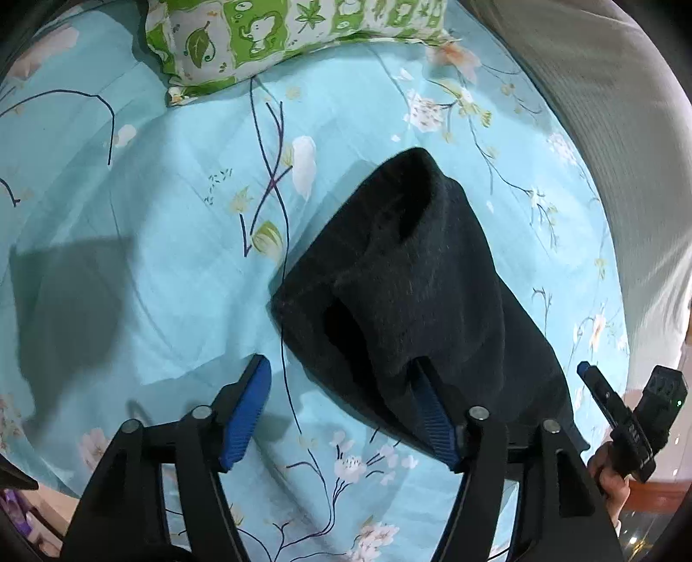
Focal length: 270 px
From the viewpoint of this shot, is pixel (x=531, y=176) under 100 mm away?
no

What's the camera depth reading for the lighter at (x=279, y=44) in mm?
not visible

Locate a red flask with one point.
not found

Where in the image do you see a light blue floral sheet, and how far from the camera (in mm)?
(x=172, y=207), 117 mm

